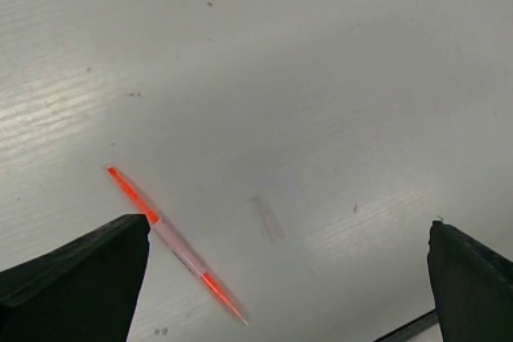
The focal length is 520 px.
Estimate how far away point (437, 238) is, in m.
0.140
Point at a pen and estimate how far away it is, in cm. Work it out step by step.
Pixel: (164, 227)
Opposite edges: (110, 167), (246, 323)
Span in pixels = sqrt((246 - 110)**2 + (323 - 167)**2) = 207 px
Physical span ~ 14.6 cm
Distance from the camera = focal length * physical span / span in pixels = 520 * 14.6 / 207 = 36.7 cm
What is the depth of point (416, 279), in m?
0.422
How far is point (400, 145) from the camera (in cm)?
40.3
